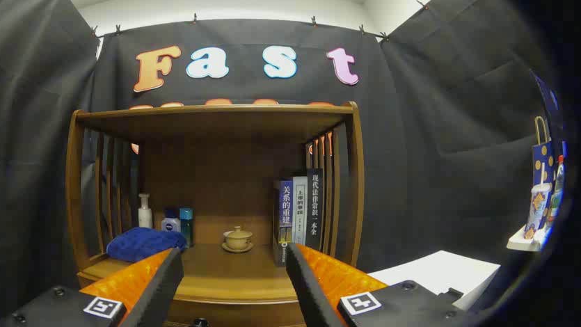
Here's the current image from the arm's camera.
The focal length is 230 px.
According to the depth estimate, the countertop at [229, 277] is 0.441 m from the camera.
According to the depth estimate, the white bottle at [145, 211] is 0.605 m from the camera.
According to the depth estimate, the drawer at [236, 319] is 0.329 m from the camera.
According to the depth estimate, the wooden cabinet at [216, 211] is 0.709 m from the camera.
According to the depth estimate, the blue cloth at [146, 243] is 0.456 m from the camera.
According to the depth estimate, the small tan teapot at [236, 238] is 0.606 m from the camera.
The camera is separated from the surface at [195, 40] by 1.111 m.
